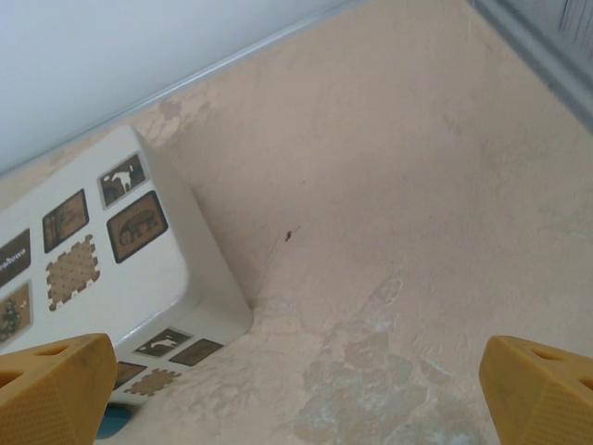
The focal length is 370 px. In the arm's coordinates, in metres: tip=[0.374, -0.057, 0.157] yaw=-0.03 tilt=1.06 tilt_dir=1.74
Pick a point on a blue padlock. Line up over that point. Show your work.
Blue padlock: at (115, 422)
Spot straight below the gripper: (383, 403)
Error right in the picture ≈ -0.180 m
Error up in the picture ≈ -0.008 m
Picture right, in the arm's axes = (cos(yaw), sin(yaw)) = (cos(-0.03), sin(-0.03)) = (1.000, -0.030)
Picture up, in the arm's axes = (-sin(yaw), cos(yaw)) = (0.030, 1.000)
Move = error right × picture right + error up × picture up = -0.180 × (1.000, -0.030) + (-0.008) × (0.030, 1.000) = (-0.180, -0.003) m
Target = tip + move = (0.374, -0.057) + (-0.180, -0.003) = (0.194, -0.060) m
Distance to move = √((-0.180)² + (-0.003)²) = 0.180 m
Lined up already (within 0.02 m)? 0.180 ≥ 0.02, so no
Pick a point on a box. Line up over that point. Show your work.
Box: at (139, 278)
Spot straight below the gripper: (383, 403)
Error right in the picture ≈ -0.117 m
Error up in the picture ≈ 0.061 m
Picture right, in the arm's axes = (cos(yaw), sin(yaw)) = (cos(-0.03), sin(-0.03)) = (1.000, -0.030)
Picture up, in the arm's axes = (-sin(yaw), cos(yaw)) = (0.030, 1.000)
Move = error right × picture right + error up × picture up = -0.117 × (1.000, -0.030) + 0.061 × (0.030, 1.000) = (-0.115, 0.065) m
Target = tip + move = (0.374, -0.057) + (-0.115, 0.065) = (0.259, 0.008) m
Distance to move = √((-0.115)² + 0.065²) = 0.132 m
Lined up already (within 0.02 m)? 0.132 ≥ 0.02, so no
